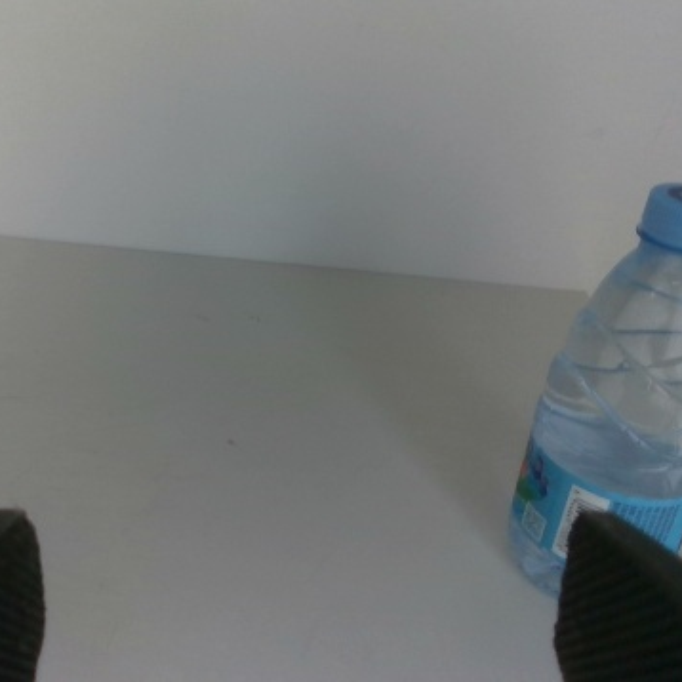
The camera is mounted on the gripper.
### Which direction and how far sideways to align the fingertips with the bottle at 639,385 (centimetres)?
Right 12.2 cm

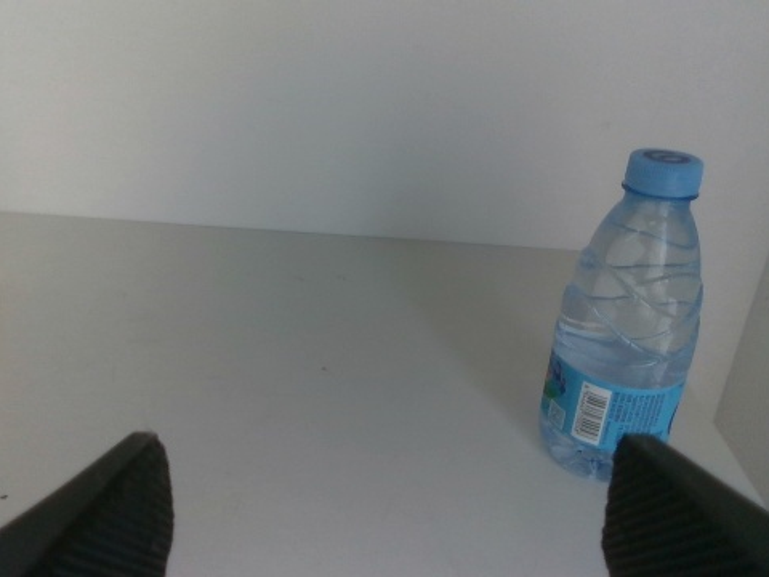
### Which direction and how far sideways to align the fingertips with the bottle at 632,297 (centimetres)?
Right 11.9 cm

